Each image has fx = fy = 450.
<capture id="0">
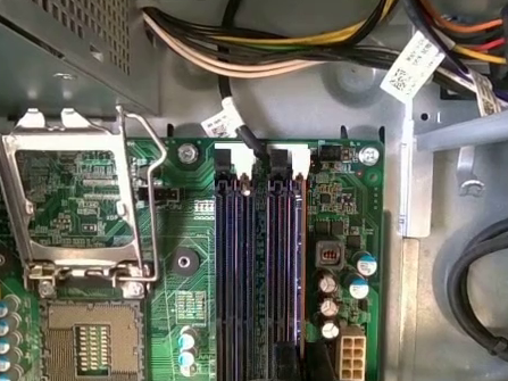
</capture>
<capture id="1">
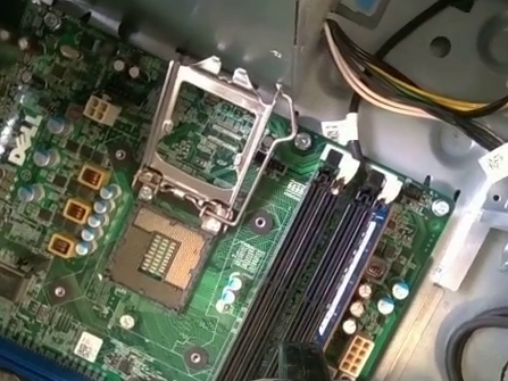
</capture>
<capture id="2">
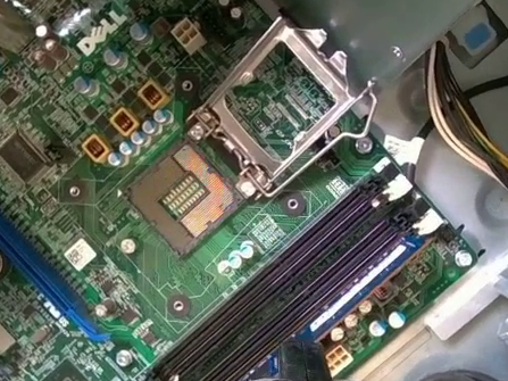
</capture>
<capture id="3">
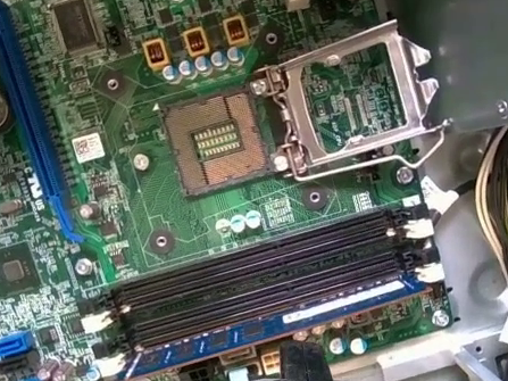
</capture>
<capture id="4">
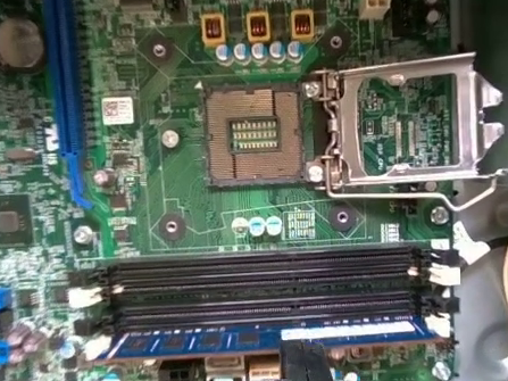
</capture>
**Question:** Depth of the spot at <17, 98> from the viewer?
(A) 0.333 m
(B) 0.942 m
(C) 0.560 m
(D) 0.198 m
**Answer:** (D)

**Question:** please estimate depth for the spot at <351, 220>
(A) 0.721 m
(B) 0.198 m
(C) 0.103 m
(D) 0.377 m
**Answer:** (B)

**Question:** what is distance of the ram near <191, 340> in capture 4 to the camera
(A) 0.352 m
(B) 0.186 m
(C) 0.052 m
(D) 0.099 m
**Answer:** (B)

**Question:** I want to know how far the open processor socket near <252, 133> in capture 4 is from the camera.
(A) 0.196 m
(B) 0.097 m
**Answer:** (A)

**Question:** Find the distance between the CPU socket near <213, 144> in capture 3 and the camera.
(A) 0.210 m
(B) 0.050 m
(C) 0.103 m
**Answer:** (A)

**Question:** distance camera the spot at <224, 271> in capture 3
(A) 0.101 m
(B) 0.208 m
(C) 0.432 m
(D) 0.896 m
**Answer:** (B)

